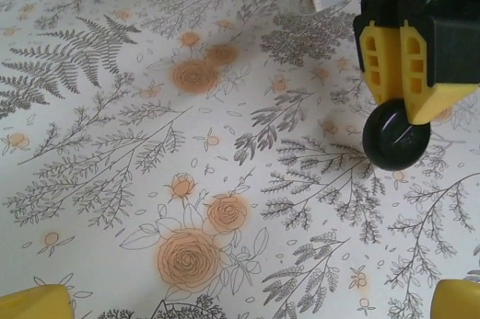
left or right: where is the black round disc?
Right
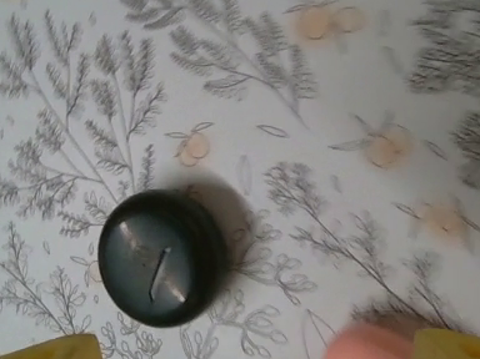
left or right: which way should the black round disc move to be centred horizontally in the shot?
Right
